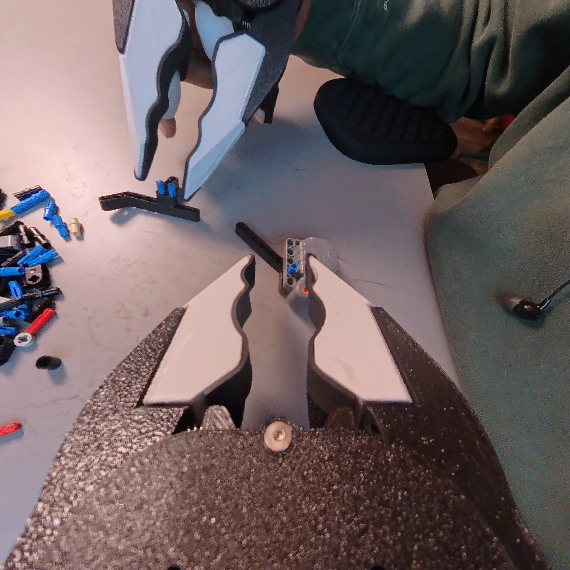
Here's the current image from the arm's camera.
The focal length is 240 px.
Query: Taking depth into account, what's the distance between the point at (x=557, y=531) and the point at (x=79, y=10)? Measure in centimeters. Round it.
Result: about 59 centimeters
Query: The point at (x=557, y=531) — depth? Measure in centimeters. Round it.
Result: about 14 centimeters
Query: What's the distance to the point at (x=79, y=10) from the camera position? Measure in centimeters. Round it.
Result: about 26 centimeters
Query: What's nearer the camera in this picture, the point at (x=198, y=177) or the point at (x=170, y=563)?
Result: the point at (x=170, y=563)
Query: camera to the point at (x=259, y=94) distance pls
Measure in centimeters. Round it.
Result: about 15 centimeters
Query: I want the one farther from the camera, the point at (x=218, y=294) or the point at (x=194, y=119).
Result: the point at (x=194, y=119)
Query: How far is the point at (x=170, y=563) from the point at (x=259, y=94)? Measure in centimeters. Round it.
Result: about 19 centimeters
